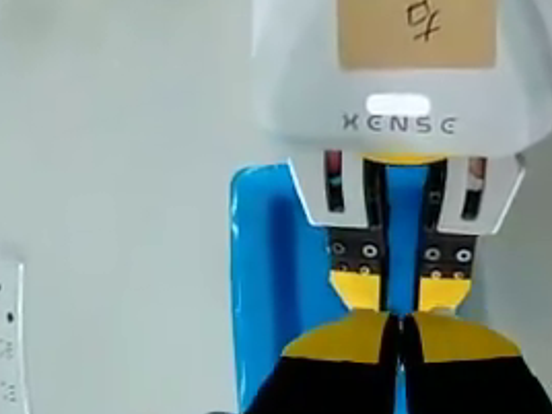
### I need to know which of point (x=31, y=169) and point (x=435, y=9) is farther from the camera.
point (x=31, y=169)

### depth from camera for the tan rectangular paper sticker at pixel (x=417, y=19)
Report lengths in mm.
58

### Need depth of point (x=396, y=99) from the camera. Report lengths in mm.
64

